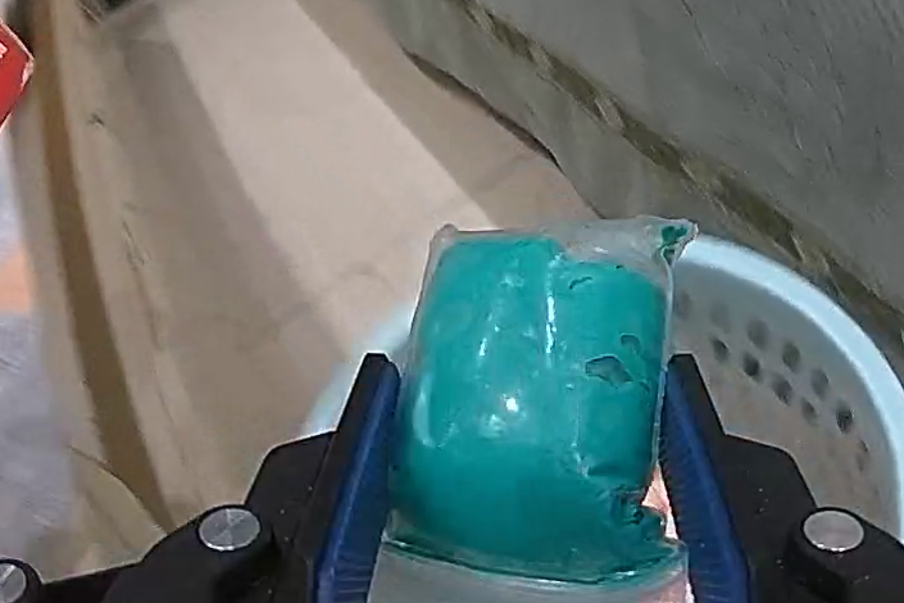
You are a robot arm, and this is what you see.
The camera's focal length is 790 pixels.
Question: open gripper how much for the teal packet at (532, 385)? No need to be exact.
Answer: about 36 mm

